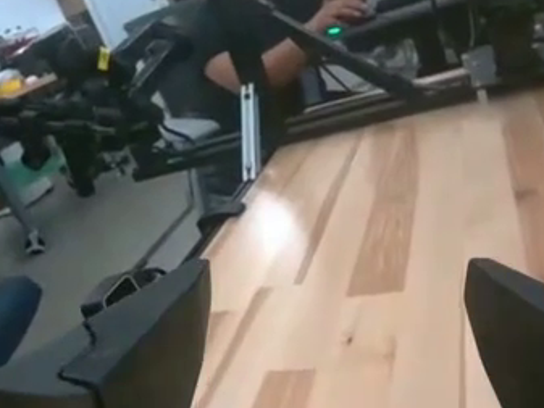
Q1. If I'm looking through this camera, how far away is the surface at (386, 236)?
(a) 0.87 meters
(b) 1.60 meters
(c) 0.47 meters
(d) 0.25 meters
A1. c

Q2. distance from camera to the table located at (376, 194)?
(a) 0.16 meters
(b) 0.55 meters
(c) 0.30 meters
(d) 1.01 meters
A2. b

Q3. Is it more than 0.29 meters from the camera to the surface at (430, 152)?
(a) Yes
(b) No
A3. a

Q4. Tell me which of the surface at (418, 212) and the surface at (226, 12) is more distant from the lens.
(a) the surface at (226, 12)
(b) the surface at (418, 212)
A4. a

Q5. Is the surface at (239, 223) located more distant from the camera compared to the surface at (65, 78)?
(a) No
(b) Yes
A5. a

